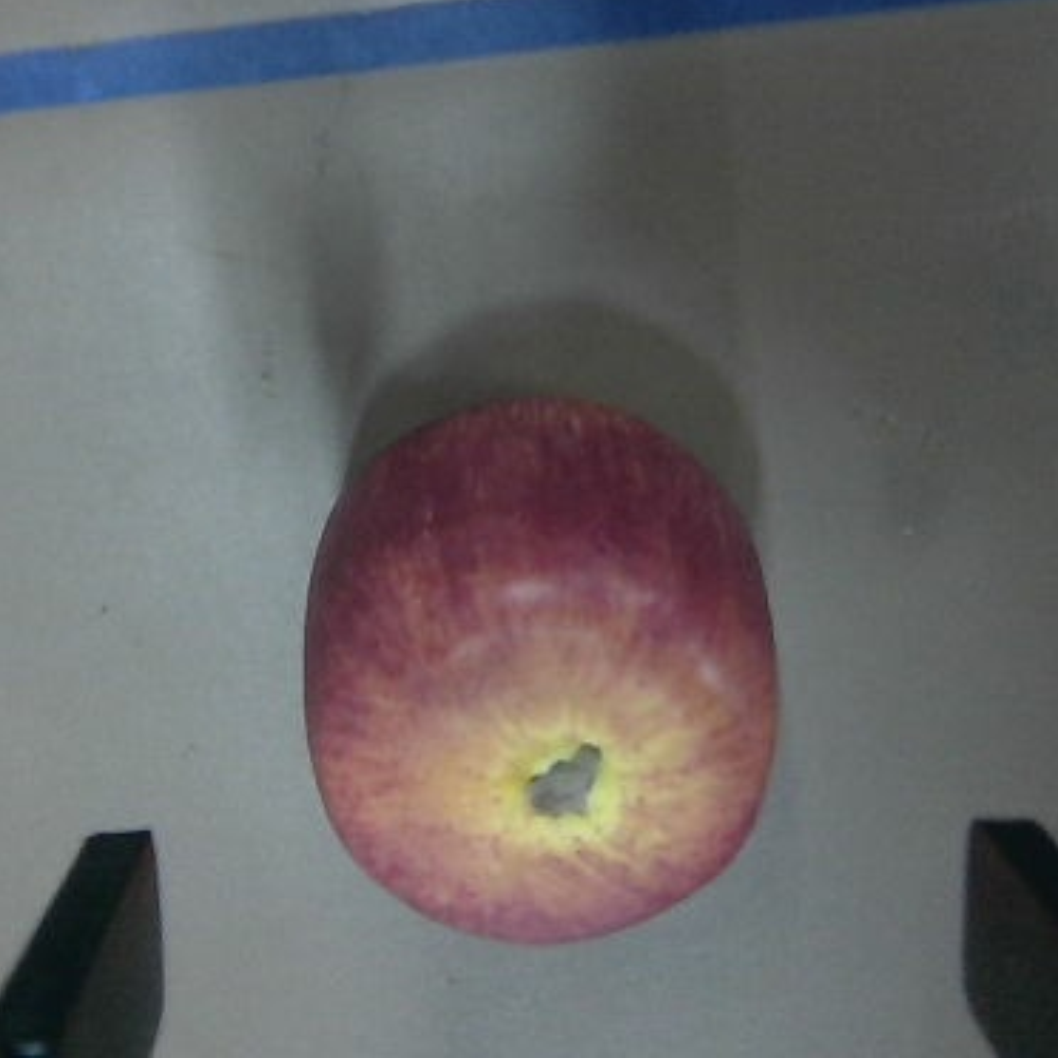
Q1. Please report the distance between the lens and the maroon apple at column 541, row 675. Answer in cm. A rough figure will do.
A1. 17

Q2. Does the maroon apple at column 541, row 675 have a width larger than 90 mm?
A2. no

